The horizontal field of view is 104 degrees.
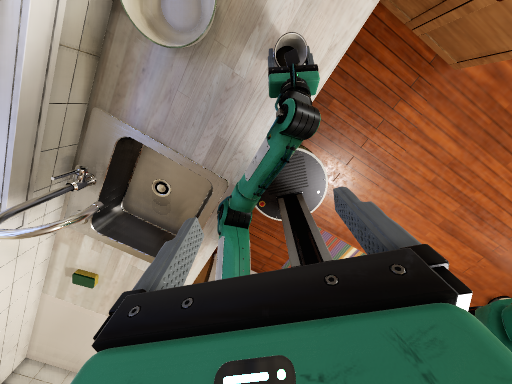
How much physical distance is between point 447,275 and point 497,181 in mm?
2534

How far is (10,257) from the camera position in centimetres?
68.4

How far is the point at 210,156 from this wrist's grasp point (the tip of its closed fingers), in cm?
58.8

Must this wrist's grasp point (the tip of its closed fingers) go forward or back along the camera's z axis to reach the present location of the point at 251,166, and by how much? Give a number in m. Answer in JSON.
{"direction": "forward", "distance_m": 0.351}

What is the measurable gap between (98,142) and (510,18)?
1714 mm

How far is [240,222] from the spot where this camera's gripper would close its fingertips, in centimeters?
47.1

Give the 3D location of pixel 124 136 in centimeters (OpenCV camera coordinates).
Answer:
(-45.1, -19.0, 68.5)

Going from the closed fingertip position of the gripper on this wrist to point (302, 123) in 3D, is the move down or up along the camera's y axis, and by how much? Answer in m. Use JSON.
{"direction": "up", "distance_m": 0.152}

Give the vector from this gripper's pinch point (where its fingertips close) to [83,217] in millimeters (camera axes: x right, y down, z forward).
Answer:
(-438, 46, 335)

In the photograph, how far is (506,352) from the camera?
40mm

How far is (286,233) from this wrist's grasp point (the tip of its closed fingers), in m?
0.924

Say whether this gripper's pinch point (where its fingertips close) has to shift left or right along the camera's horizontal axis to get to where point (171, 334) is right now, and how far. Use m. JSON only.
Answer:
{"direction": "left", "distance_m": 0.033}

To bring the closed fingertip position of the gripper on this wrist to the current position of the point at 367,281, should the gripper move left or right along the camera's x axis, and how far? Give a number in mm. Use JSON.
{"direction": "right", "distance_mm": 27}

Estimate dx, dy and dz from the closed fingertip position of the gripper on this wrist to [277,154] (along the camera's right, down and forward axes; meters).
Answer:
(0.041, -0.102, 0.285)

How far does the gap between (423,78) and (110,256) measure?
7.122 feet

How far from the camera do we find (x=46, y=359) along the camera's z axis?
1.229m

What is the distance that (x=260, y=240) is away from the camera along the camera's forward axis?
1.956 metres

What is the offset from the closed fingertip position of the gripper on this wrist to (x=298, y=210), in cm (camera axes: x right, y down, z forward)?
(25.5, 9.7, 107.1)

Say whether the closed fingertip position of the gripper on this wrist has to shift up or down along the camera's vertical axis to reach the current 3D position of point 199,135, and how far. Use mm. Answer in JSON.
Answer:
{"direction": "up", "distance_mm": 210}

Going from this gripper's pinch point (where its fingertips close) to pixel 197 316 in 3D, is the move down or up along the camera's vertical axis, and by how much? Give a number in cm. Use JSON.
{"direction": "down", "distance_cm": 2.3}
